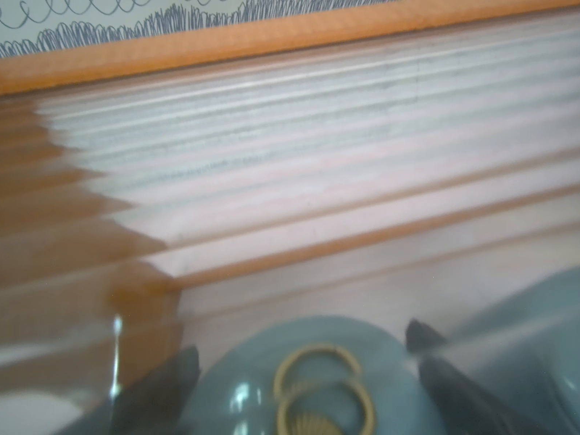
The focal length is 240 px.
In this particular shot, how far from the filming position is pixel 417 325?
0.513 feet

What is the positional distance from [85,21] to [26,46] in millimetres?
69

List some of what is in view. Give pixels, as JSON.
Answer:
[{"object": "pale blue canister", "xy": [241, 361]}]

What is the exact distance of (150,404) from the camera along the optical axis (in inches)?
2.81

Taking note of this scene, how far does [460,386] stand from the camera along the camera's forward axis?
6.8cm

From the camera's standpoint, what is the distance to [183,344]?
172mm

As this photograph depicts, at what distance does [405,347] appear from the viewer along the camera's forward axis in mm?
134

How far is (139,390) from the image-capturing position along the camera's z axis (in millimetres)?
72

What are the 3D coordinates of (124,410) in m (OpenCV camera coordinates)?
(-0.042, 0.046, 0.066)

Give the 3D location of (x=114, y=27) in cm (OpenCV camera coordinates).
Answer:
(-19.5, -19.9, 28.2)

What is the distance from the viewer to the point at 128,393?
12.8 cm

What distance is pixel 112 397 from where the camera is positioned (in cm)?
12.4
